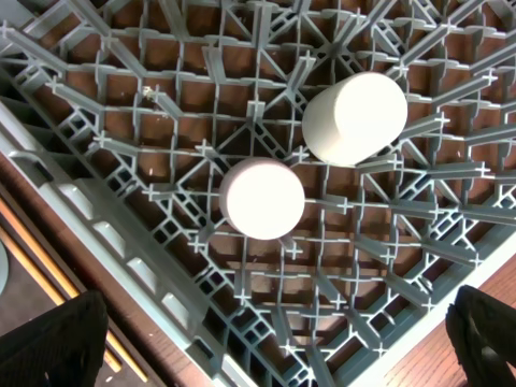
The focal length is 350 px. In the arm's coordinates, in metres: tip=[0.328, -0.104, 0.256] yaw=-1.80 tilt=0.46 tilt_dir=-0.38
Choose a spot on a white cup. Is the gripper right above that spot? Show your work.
White cup: pixel (355, 114)
Going straight down, the gripper lands at: (254, 234)
Offset right in the picture: about 0.072 m
Offset up in the picture: about 0.098 m
Picture right, in the arm's axes = (cos(yaw), sin(yaw)) = (cos(-1.80), sin(-1.80)) = (-0.227, -0.974)
Picture up, in the arm's axes = (-sin(yaw), cos(yaw)) = (0.974, -0.227)
Move = offset right * picture right + offset up * picture up = 0.072 * (-0.227, -0.974) + 0.098 * (0.974, -0.227) = (0.079, -0.092) m
New position = tip + move = (0.328, -0.104) + (0.079, -0.092) = (0.407, -0.196) m
Distance to move = sqrt(0.079^2 + (-0.092)^2) = 0.121 m
Lined up (within 0.02 m)? 0.121 >= 0.02, so no
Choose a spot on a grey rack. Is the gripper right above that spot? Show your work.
Grey rack: pixel (462, 203)
Going straight down, the gripper lands at: (254, 234)
Offset right in the picture: about 0.214 m
Offset up in the picture: about 0.032 m
Picture right, in the arm's axes = (cos(yaw), sin(yaw)) = (cos(-1.80), sin(-1.80)) = (-0.227, -0.974)
Picture up, in the arm's axes = (-sin(yaw), cos(yaw)) = (0.974, -0.227)
Move = offset right * picture right + offset up * picture up = 0.214 * (-0.227, -0.974) + 0.032 * (0.974, -0.227) = (-0.017, -0.216) m
New position = tip + move = (0.328, -0.104) + (-0.017, -0.216) = (0.311, -0.320) m
Distance to move = sqrt((-0.017)^2 + (-0.216)^2) = 0.217 m
Lined up (within 0.02 m)? 0.217 >= 0.02, so no
